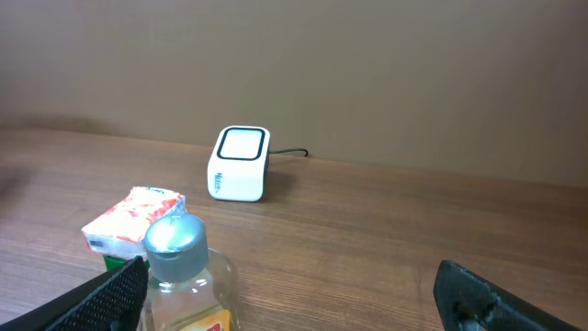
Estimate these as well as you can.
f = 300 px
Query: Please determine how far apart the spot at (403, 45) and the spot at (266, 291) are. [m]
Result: Roughly 0.456 m in a straight line.
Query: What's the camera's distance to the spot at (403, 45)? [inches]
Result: Estimated at 20.4 in.
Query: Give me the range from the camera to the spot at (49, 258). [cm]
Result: About 35.5 cm from the camera.
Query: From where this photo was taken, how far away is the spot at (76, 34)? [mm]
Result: 654 mm from the camera.
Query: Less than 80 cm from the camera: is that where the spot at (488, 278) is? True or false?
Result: true
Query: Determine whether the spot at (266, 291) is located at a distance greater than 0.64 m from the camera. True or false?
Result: false
